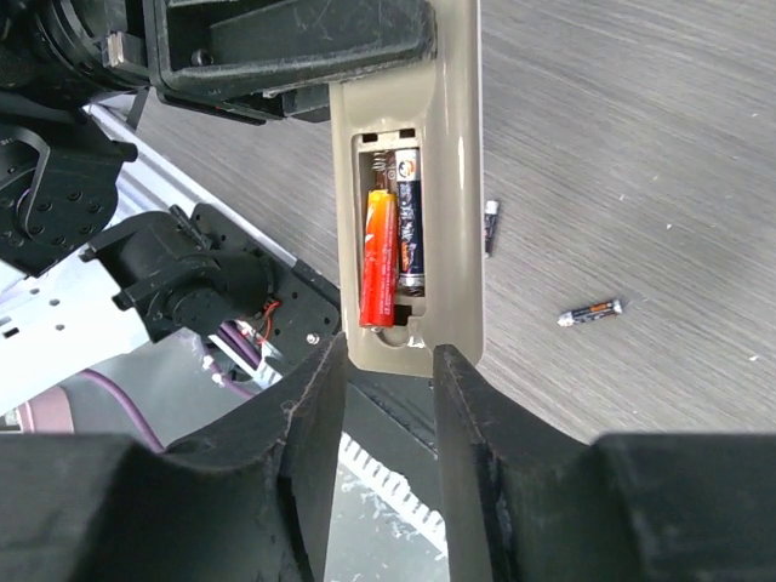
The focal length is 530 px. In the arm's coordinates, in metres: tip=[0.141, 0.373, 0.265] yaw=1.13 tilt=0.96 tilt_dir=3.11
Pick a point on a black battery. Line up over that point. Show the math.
Black battery: pixel (408, 157)
Spot straight below the gripper: (416, 345)
Error right in the image ≈ 0.000 m
Error up in the image ≈ 0.057 m
Image right, in the arm's axes = (cos(yaw), sin(yaw)) = (cos(1.13), sin(1.13)) = (0.427, 0.904)
Image up, in the arm's axes = (-sin(yaw), cos(yaw)) = (-0.904, 0.427)
Move = error right × image right + error up × image up = 0.000 × (0.427, 0.904) + 0.057 × (-0.904, 0.427) = (-0.052, 0.024) m
Target = tip + move = (0.141, 0.373) + (-0.052, 0.024) = (0.089, 0.397) m
Distance to move = √((-0.052)² + 0.024²) = 0.057 m
Lined up before moving (within 0.02 m)? 0.057 ≥ 0.02, so no
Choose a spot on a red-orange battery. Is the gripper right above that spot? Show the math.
Red-orange battery: pixel (378, 227)
Spot straight below the gripper: (416, 345)
Error right in the image ≈ -0.009 m
Error up in the image ≈ 0.036 m
Image right, in the arm's axes = (cos(yaw), sin(yaw)) = (cos(1.13), sin(1.13)) = (0.427, 0.904)
Image up, in the arm's axes = (-sin(yaw), cos(yaw)) = (-0.904, 0.427)
Move = error right × image right + error up × image up = -0.009 × (0.427, 0.904) + 0.036 × (-0.904, 0.427) = (-0.036, 0.007) m
Target = tip + move = (0.141, 0.373) + (-0.036, 0.007) = (0.105, 0.380) m
Distance to move = √((-0.036)² + 0.007²) = 0.037 m
Lined up (within 0.02 m)? 0.037 ≥ 0.02, so no
